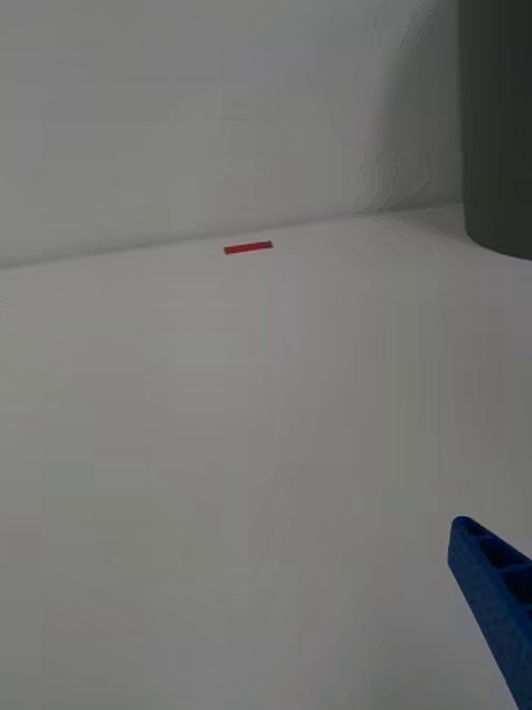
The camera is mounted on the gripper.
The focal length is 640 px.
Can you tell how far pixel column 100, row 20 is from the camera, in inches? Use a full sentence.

The picture puts pixel column 100, row 20 at a depth of 20.6 inches.

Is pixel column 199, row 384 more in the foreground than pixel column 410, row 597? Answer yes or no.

no

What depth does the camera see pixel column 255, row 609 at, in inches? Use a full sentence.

Seen from the camera, pixel column 255, row 609 lies at a depth of 9.9 inches.

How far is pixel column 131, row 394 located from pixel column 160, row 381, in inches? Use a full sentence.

The segment joining pixel column 131, row 394 and pixel column 160, row 381 has a length of 0.8 inches.

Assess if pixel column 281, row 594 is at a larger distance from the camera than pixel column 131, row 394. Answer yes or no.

no

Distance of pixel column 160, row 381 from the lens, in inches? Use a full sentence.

Looking through the camera, pixel column 160, row 381 is about 16.1 inches away.

